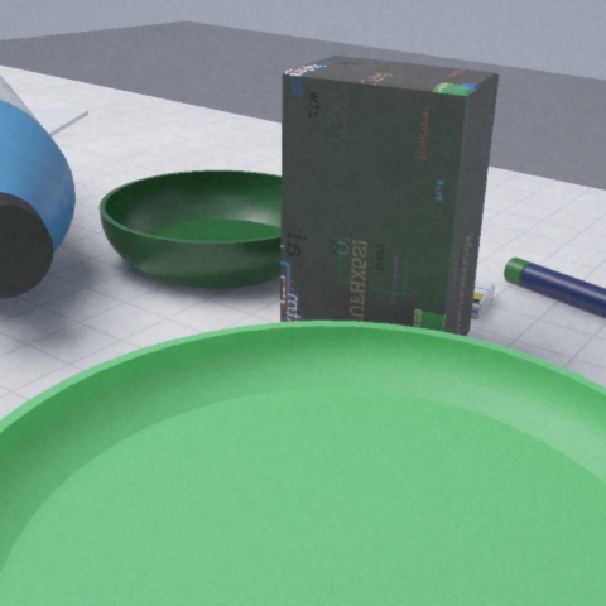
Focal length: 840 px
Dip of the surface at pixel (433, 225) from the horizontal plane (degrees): 90
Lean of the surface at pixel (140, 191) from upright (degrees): 6
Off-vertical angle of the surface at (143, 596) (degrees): 90
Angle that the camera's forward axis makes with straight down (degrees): 65
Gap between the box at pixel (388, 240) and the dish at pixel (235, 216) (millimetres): 13
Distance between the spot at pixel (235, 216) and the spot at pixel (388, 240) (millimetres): 141
